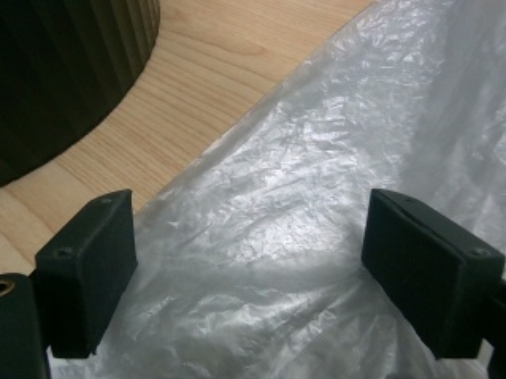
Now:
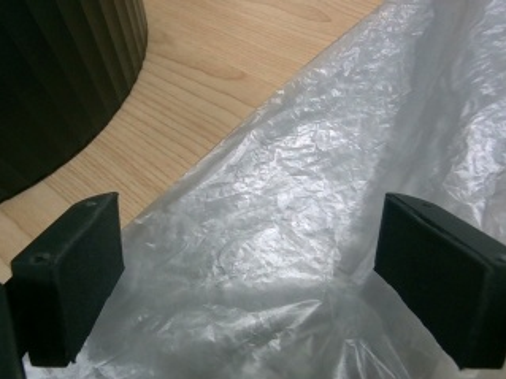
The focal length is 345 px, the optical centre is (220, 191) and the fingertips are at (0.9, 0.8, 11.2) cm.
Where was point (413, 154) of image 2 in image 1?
[452, 124]
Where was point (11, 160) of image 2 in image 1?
[24, 138]
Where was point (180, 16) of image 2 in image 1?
out of view
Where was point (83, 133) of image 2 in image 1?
[96, 110]
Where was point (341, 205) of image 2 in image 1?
[376, 180]
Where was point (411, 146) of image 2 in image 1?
[450, 116]
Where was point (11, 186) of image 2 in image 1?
[22, 166]
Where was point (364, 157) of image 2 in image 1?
[397, 130]
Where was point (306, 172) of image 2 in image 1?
[338, 146]
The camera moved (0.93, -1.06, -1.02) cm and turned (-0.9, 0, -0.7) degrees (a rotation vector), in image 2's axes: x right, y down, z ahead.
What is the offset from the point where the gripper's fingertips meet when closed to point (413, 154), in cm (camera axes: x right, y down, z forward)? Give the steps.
Same point in image 1: (452, 124)
Lens distortion: small
With the camera's turn undone = (452, 124) rotated by (0.9, 0, 0.7) degrees = (454, 121)
Shift in x = 454 − 413 = 41 px
Pixels from centre = 454 − 220 = 234 px
Depth = (focal length × move right − pixels from centre × move ahead) / shift = (345 × 0.93 − 234 × (-1.02)) / 41 = (320.85 − (-238.68)) / 41 = 559.53 / 41 = 13.6 cm
Right of the camera = (x − centre x) × depth / focal length = (413 − 220) × 13.6 / 345 = 7.6 cm
Down from the camera = (y − centre y) × depth / focal length = (154 − 191) × 13.6 / 345 = -1.5 cm
Offset = (right, down, depth) − fingertips = (7.6, -1.5, 13.6) − (0.9, 0.8, 11.2) = (6.7, -2.3, 2.4) cm
Is that point where the fingertips would close? no
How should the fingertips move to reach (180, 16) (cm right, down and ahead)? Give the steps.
Same point in image 1: out of view, so can't triangulate
Depth by eye ≈ 19.1 cm
Right of the camera = (x − centre x) × depth / focal length = (180 − 220) × 19.1 / 345 = -2.2 cm
Down from the camera = (y − centre y) × depth / focal length = (16 − 191) × 19.1 / 345 = -9.7 cm
Offset = (right, down, depth) − fingertips = (-2.2, -9.7, 19.1) − (0.9, 0.8, 11.2) = (-3.1, -10.5, 7.9) cm
Is that point where the fingertips would close? no
